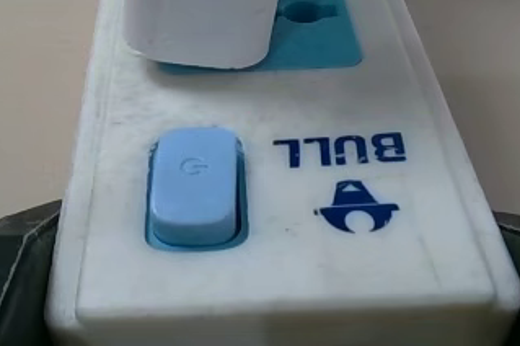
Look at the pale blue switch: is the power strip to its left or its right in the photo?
right
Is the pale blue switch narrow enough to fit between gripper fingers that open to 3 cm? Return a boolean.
true
